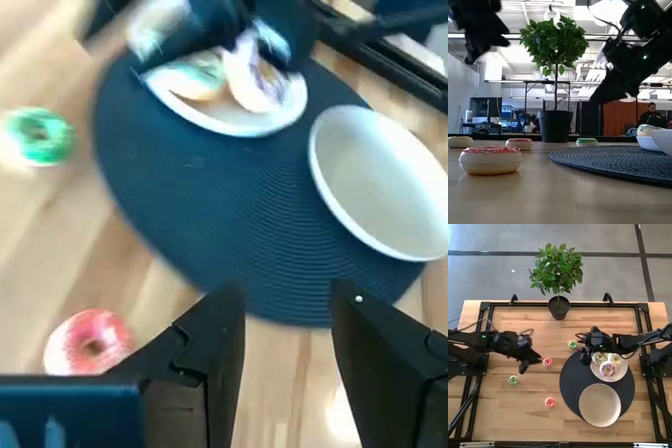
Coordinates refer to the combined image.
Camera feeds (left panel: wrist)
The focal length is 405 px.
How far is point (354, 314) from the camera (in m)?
0.087
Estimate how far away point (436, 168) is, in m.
0.491
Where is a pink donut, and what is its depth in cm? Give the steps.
Position in the image: (87, 342)
Endpoints: (48, 342), (133, 342)
Apparent span = 133 − 48 = 85 px
Actual span ≈ 5.0 cm
Distance = focal length × actual span / apparent span = 405 × 5.0 / 85 = 23.8 cm
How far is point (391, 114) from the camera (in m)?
0.581
